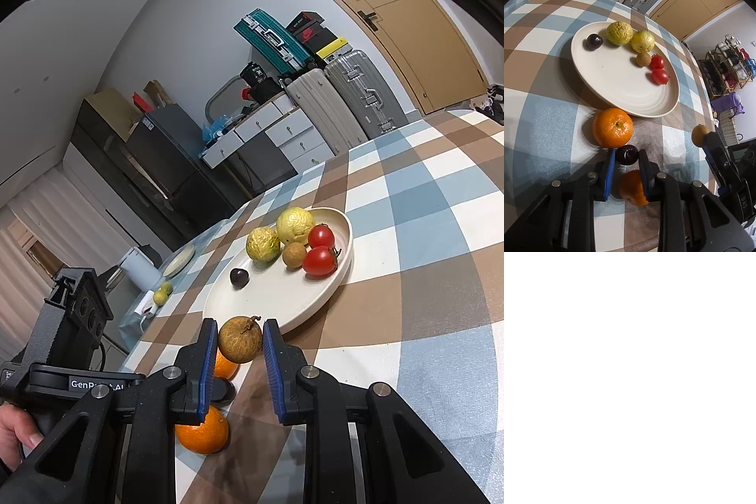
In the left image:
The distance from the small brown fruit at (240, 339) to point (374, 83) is 2.23 m.
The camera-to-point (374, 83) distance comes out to 1.44 m.
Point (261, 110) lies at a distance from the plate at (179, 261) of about 1.68 m.
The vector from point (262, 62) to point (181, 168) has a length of 1.63 m.
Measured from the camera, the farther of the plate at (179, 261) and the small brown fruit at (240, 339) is the plate.
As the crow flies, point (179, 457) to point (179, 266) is 1.08 m.
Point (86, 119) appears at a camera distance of 2.71 m.
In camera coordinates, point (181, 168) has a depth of 2.81 m.
